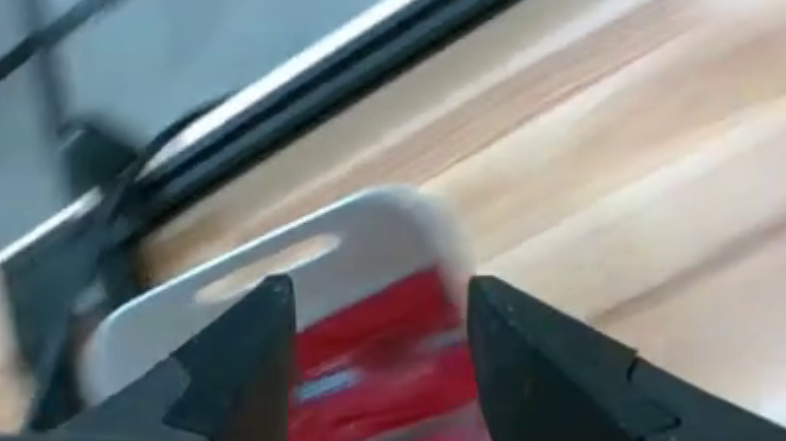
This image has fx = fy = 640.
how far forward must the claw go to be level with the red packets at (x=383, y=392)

0.119 m.

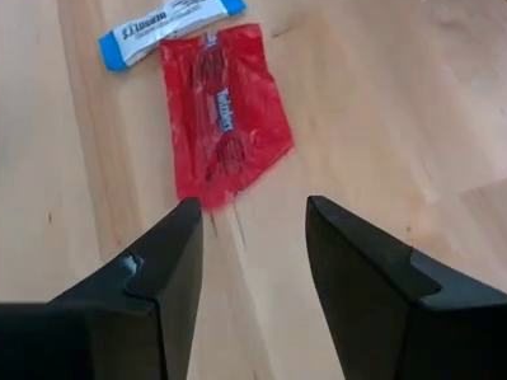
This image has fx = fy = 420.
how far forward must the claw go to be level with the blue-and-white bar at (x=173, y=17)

0.172 m.

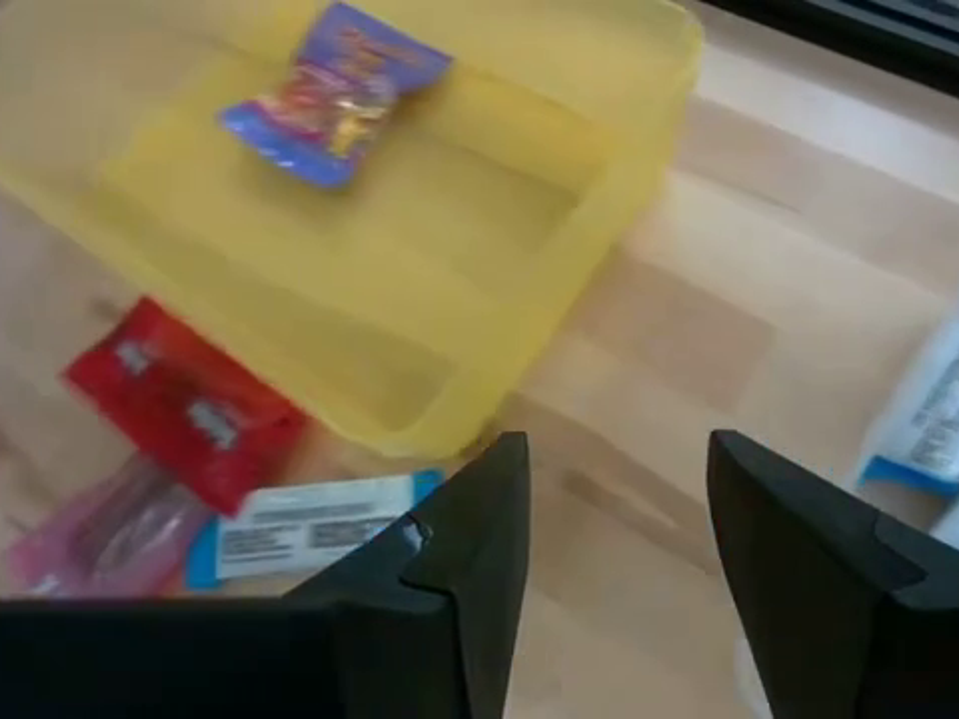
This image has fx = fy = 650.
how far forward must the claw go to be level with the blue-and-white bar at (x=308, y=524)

0.096 m.

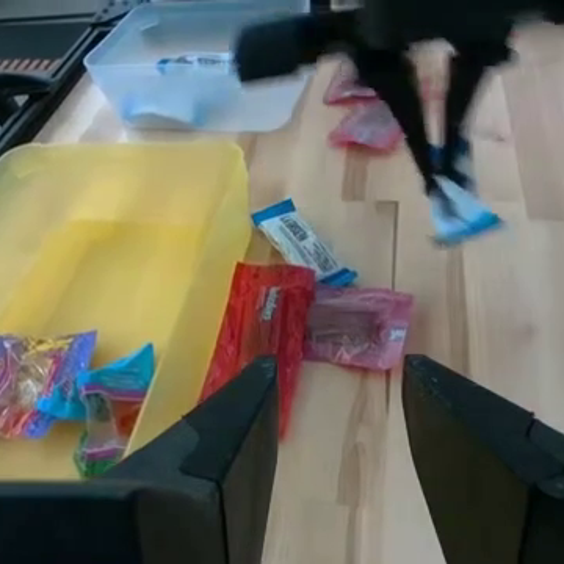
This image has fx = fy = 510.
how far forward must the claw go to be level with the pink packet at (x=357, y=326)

0.176 m.

